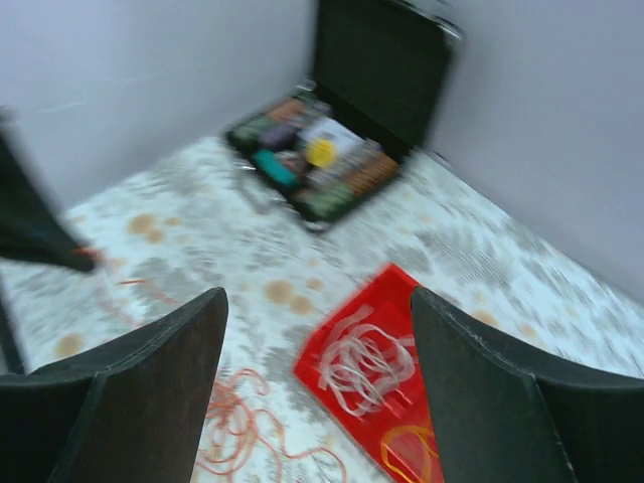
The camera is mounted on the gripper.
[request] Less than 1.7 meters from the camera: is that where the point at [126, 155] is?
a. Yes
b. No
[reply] a
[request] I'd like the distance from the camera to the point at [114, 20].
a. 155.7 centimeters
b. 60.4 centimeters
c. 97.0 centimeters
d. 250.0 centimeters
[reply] b
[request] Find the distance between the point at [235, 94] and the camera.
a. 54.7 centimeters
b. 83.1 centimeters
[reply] b
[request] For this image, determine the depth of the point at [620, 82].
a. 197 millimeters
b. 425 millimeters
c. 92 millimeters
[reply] b
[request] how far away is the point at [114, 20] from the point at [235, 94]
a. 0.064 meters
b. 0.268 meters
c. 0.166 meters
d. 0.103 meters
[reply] b
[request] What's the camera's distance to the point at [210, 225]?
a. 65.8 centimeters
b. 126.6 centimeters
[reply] a
